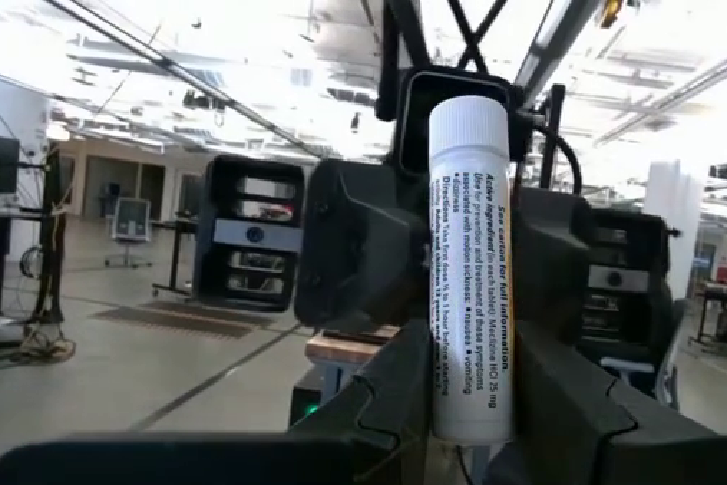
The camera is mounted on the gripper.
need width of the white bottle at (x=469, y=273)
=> 1.7 cm.
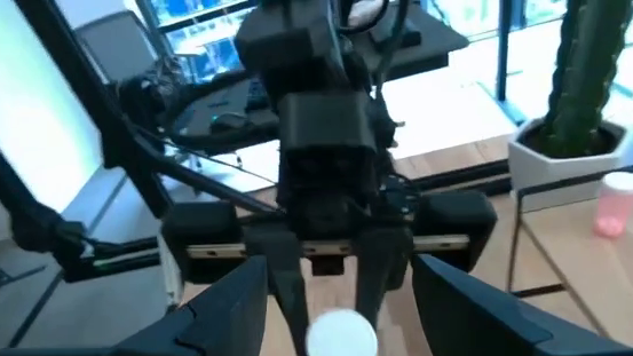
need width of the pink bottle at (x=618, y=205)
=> 3.1 cm.
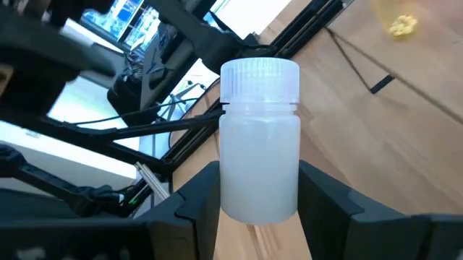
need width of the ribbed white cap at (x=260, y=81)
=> 1.6 cm.
